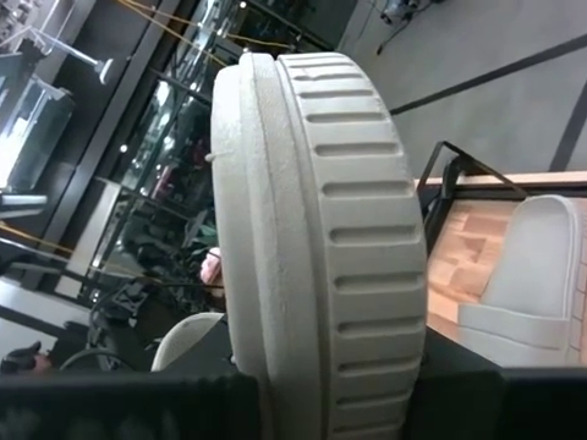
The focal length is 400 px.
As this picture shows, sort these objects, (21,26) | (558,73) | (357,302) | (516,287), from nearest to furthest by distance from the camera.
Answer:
(357,302), (516,287), (558,73), (21,26)

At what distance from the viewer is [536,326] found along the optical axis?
0.337 m

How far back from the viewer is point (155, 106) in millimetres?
4382

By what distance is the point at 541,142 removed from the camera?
65.82 inches

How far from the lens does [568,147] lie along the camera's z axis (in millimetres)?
1540

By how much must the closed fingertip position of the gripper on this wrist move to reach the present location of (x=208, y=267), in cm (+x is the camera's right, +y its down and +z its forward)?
(-43.1, 21.6, 185.8)

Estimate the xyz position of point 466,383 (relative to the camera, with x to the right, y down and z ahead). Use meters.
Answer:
(0.020, 0.019, 0.047)

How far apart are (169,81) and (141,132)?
65.6 cm

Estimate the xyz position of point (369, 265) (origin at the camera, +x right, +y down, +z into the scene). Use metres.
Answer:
(0.011, 0.007, 0.058)

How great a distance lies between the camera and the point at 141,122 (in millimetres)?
4389

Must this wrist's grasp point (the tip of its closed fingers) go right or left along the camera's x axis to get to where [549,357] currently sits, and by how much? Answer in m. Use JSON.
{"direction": "right", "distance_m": 0.203}

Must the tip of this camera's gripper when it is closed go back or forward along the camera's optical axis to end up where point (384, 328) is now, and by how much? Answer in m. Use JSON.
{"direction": "back", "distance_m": 0.052}

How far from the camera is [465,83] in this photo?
93.11 inches

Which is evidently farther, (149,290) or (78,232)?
(78,232)

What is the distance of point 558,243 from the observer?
1.299 feet

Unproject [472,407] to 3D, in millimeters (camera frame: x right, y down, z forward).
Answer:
(20, 21, 45)

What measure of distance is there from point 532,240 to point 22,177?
14.675 ft

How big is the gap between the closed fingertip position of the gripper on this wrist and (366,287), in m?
0.053

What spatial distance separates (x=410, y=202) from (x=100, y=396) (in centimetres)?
4.8

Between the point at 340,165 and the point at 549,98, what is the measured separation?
2057mm

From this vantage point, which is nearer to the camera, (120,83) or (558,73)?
(558,73)

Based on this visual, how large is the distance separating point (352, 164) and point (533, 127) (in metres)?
2.002

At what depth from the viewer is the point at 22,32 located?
115.52 inches

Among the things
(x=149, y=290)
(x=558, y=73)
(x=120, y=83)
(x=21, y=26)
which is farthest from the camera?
(x=120, y=83)

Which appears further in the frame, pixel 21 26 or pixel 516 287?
pixel 21 26

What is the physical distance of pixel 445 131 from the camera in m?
2.327

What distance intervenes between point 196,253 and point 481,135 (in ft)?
5.115
